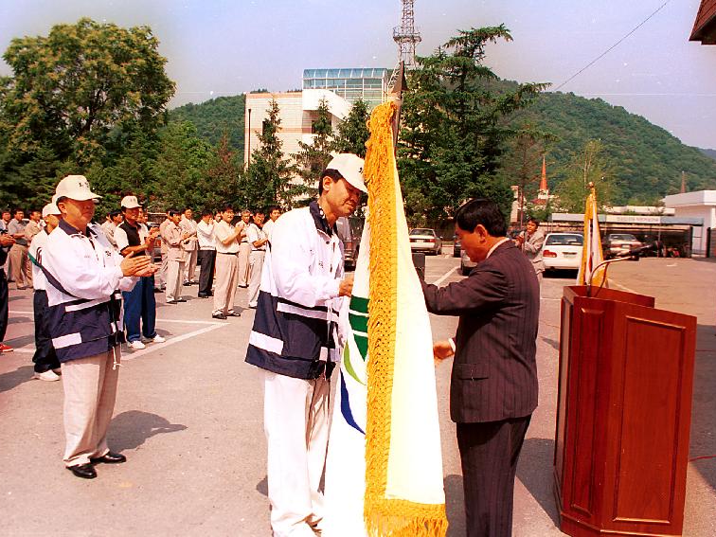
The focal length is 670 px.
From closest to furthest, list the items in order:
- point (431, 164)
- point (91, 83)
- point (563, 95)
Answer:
point (91, 83)
point (431, 164)
point (563, 95)

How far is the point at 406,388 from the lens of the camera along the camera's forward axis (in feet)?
9.45

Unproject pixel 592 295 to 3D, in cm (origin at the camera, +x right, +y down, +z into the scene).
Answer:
(147, 17, 419)

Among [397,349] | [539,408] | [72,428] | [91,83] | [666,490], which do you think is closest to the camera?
[397,349]

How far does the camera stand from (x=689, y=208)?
6569 centimetres

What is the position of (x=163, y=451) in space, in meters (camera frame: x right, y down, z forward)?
(-1.50, 1.41, 5.15)

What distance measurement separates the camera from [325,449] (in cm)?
401

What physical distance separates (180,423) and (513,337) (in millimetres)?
3635

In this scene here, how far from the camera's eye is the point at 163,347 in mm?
9273

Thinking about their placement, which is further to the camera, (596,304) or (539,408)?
(539,408)

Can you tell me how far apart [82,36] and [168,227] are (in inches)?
1095

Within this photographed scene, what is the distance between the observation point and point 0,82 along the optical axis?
37803 mm

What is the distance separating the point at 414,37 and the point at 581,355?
4610 centimetres

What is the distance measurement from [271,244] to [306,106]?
49.5 metres

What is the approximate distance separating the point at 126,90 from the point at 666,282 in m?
30.4

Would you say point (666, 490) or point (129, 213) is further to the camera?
point (129, 213)

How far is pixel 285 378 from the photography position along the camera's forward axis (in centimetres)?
365

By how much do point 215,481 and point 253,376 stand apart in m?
3.07

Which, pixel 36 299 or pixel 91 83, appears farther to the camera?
pixel 91 83

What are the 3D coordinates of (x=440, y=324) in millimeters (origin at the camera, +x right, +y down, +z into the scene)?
(1501, 1012, 12093)

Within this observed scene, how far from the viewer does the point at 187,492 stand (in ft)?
14.4

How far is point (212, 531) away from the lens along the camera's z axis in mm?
3874

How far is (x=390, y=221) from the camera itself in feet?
9.71
